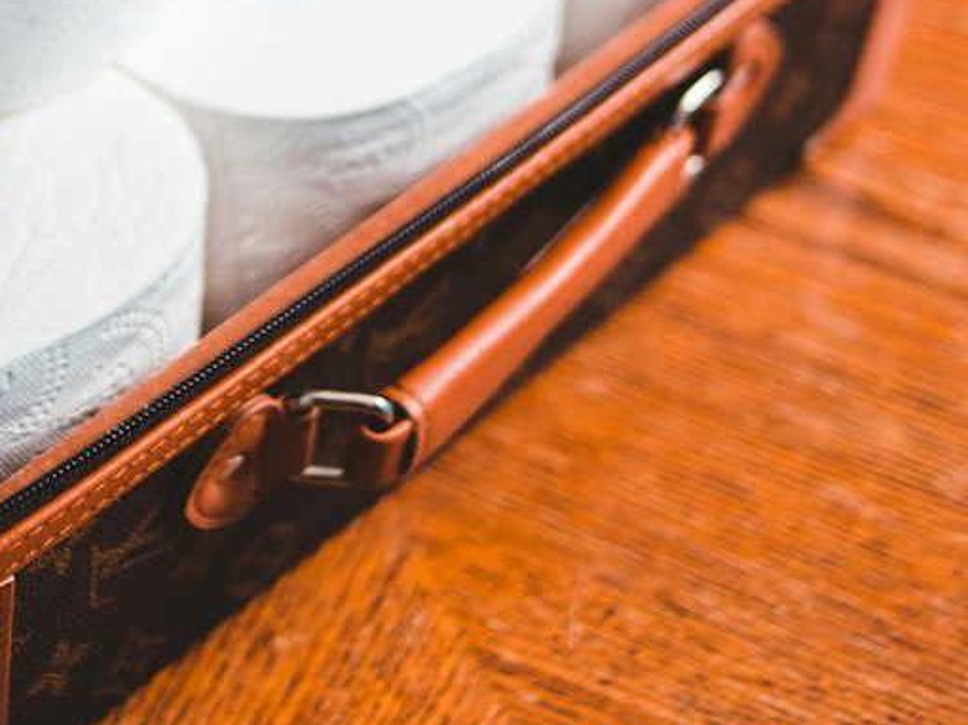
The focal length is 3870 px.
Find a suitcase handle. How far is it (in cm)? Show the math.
Location: (494, 334)
Endpoints: (192, 522), (779, 55)
Apparent size = √((779 − 192)² + (522 − 55)²) = 750 px
Physical size ≈ 15.6 cm
Distance from the camera = focal length × physical size / apparent size = 3870 × 15.6 / 750 = 80.5 cm
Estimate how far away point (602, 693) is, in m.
0.82
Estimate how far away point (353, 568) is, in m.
0.84
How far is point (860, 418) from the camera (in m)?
0.88
